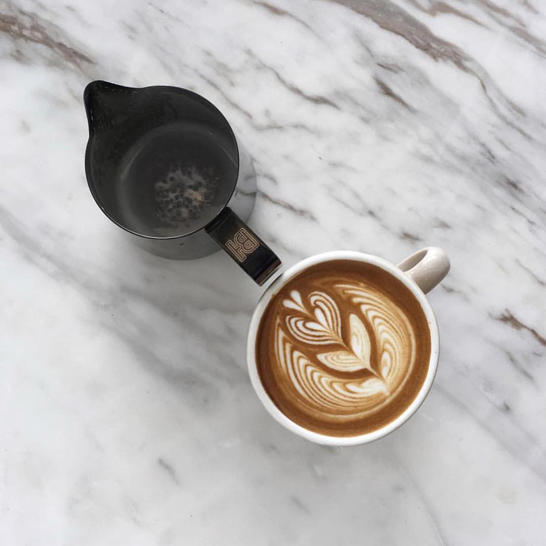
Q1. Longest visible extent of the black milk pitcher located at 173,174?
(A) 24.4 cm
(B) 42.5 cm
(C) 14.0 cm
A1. C

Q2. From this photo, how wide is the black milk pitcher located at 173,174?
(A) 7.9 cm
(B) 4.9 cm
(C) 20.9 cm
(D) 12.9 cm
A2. A

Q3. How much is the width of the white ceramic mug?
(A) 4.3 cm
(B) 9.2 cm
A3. B

